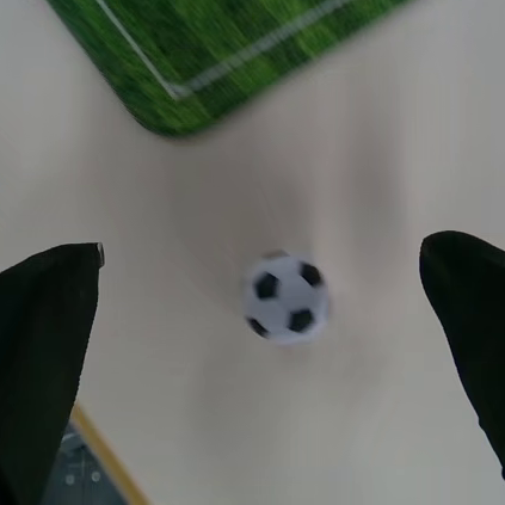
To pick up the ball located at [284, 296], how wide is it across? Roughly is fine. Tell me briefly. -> About 2 cm, judging by the image.
